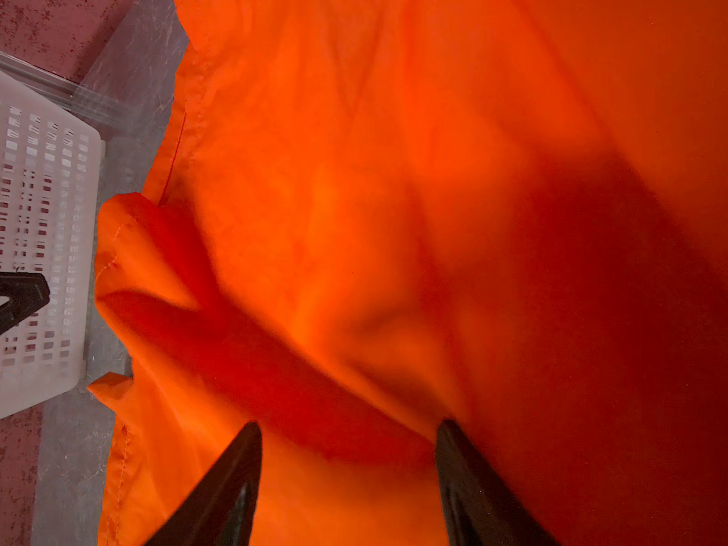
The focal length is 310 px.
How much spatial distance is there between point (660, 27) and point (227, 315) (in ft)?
0.592

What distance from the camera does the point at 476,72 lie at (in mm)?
95

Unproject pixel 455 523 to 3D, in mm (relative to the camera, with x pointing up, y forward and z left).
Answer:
(-62, 84, -24)

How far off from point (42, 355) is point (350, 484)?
372 mm

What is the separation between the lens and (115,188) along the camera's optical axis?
1.025ft

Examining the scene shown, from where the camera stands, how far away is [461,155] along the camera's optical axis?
0.098 meters

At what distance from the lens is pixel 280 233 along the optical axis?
0.473 ft

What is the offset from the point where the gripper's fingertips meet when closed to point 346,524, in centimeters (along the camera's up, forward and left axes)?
(-3.3, 1.2, -0.1)

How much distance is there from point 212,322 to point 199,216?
0.072m

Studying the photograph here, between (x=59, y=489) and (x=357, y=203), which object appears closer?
(x=357, y=203)

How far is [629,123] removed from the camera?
0.076 m

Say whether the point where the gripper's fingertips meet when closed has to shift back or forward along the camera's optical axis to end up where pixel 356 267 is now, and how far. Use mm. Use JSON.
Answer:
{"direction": "forward", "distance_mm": 21}

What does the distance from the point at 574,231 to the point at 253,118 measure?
157 millimetres

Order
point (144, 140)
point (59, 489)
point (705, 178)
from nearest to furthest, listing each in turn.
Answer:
1. point (705, 178)
2. point (144, 140)
3. point (59, 489)

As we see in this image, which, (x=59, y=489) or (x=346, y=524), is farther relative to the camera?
(x=59, y=489)

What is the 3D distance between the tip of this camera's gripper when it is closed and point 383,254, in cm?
5.8

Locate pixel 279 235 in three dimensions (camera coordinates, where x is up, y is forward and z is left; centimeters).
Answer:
(1.7, 14.4, 4.1)

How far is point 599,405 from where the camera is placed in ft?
0.261

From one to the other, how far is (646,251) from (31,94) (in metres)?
0.480

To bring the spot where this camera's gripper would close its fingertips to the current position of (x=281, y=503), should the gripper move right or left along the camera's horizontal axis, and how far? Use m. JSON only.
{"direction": "left", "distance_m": 0.025}

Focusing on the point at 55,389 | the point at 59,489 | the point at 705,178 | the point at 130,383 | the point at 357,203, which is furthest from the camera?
the point at 59,489

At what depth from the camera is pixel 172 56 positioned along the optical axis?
0.241 metres

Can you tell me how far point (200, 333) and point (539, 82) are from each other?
169 millimetres

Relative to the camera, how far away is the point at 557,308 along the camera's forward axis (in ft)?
0.279

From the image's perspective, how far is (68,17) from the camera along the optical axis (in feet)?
1.198

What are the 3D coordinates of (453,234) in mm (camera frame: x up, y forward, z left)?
(12, 99, -28)

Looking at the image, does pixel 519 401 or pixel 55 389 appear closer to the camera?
pixel 519 401
